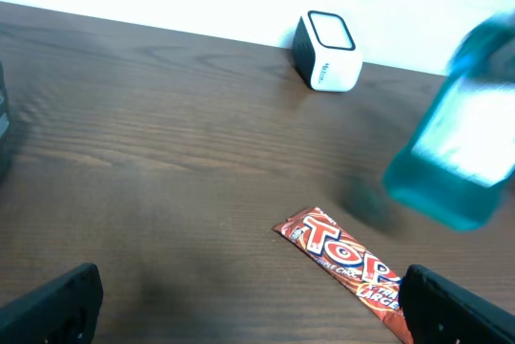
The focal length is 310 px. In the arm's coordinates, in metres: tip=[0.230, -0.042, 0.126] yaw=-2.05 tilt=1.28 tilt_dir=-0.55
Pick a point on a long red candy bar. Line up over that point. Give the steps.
Long red candy bar: pixel (309, 229)
Going straight down, the gripper lands: below the image
Offset right in the image ~ 0.087 m
Offset up in the image ~ 0.124 m
Image right, in the arm's axes = (cos(yaw), sin(yaw)) = (cos(-2.05), sin(-2.05)) = (-0.461, -0.887)
Image up, in the arm's axes = (-sin(yaw), cos(yaw)) = (0.887, -0.461)
Move = offset right * image right + offset up * image up = 0.087 * (-0.461, -0.887) + 0.124 * (0.887, -0.461) = (0.070, -0.134) m
New position = tip + move = (0.230, -0.042) + (0.070, -0.134) = (0.300, -0.176) m
Distance to move = sqrt(0.070**2 + (-0.134)**2) = 0.151 m
Lined up to begin with (within 0.02 m)? 0.151 >= 0.02, so no
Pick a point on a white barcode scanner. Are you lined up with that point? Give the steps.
White barcode scanner: pixel (326, 53)
Going straight down, the gripper lands: below the image
Offset right in the image ~ 0.135 m
Offset up in the image ~ 0.414 m
Image right, in the arm's axes = (cos(yaw), sin(yaw)) = (cos(-2.05), sin(-2.05)) = (-0.461, -0.887)
Image up, in the arm's axes = (-sin(yaw), cos(yaw)) = (0.887, -0.461)
Move = offset right * image right + offset up * image up = 0.135 * (-0.461, -0.887) + 0.414 * (0.887, -0.461) = (0.305, -0.311) m
New position = tip + move = (0.230, -0.042) + (0.305, -0.311) = (0.535, -0.353) m
Distance to move = sqrt(0.305**2 + (-0.311)**2) = 0.436 m
Lined up (within 0.02 m)? 0.436 >= 0.02, so no
